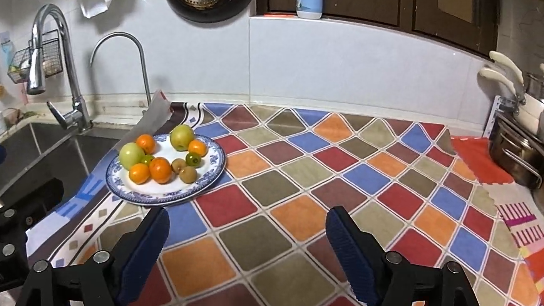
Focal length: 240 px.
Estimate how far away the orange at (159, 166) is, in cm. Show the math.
Actual span ≈ 4.3 cm
Edge pixels: (156, 157), (164, 183)
Span in the image = √((164 − 156)² + (183 − 157)²) = 27 px
Distance from the camera = focal length × actual span ÷ span in the image = 240 × 4.3 ÷ 27 = 38.2 cm
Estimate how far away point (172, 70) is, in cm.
57.2
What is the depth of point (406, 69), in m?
0.456
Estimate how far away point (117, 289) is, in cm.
5.8
